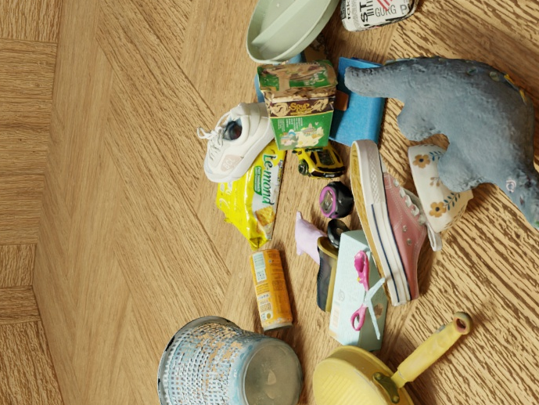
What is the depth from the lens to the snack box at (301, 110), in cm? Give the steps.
Edges: (295, 63), (295, 149)
Actual size across the view ≈ 13.3 cm
Apparent size = 149 − 63 = 86 px
Focal length ≈ 720 px
Distance from the camera = focal length × actual size ÷ apparent size = 720 × 13.3 ÷ 86 = 111.3 cm
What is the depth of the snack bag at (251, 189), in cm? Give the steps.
Edges: (217, 208), (286, 153)
Actual size across the view ≈ 16.9 cm
Apparent size = √((286 − 217)² + (208 − 153)²) = 88 px
Distance from the camera = focal length × actual size ÷ apparent size = 720 × 16.9 ÷ 88 = 138.3 cm
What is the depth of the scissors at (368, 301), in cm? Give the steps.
Edges: (363, 250), (359, 330)
Actual size across the view ≈ 11.3 cm
Apparent size = √((363 − 359)² + (330 − 250)²) = 80 px
Distance from the camera = focal length × actual size ÷ apparent size = 720 × 11.3 ÷ 80 = 101.7 cm
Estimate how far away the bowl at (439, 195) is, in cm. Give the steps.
Edges: (411, 146), (446, 229)
Actual size across the view ≈ 11.3 cm
Apparent size = √((446 − 411)² + (229 − 146)²) = 90 px
Distance from the camera = focal length × actual size ÷ apparent size = 720 × 11.3 ÷ 90 = 90.4 cm
